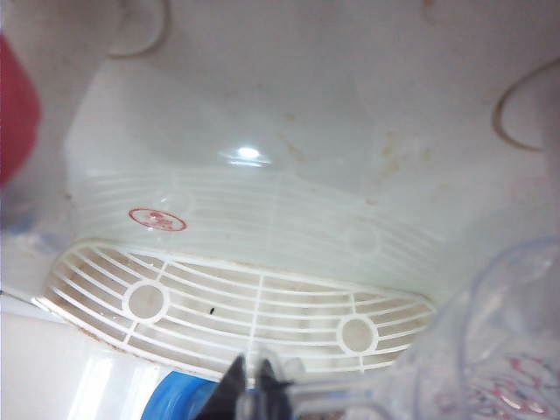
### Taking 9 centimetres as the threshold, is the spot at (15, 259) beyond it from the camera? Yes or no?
Yes

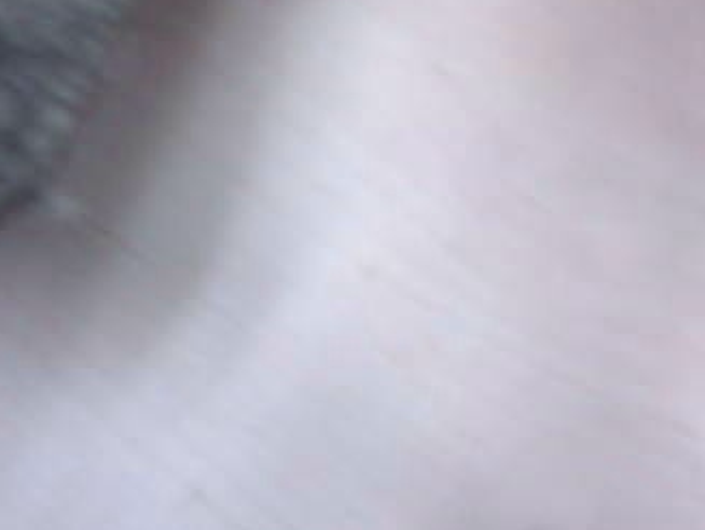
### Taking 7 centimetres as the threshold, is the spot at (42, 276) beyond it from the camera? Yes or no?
Yes

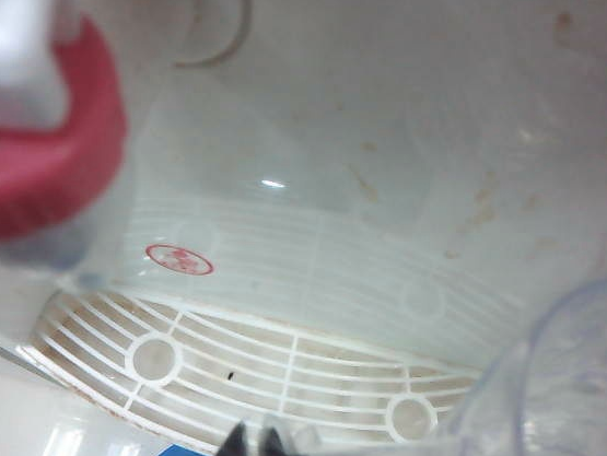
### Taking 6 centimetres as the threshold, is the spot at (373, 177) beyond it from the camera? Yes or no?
Yes

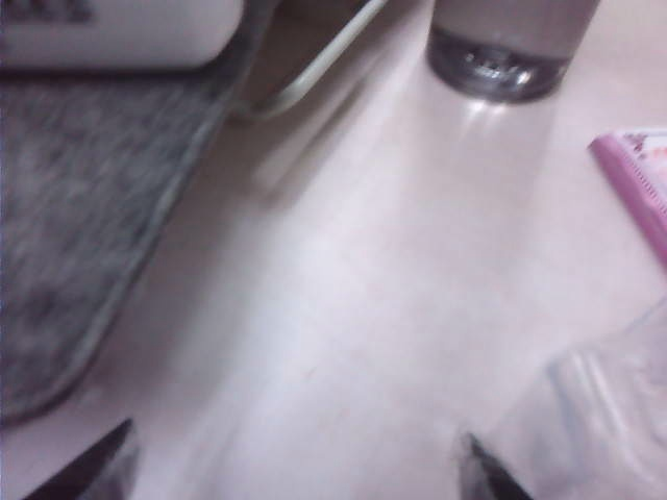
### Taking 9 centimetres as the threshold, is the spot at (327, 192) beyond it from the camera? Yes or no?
Yes

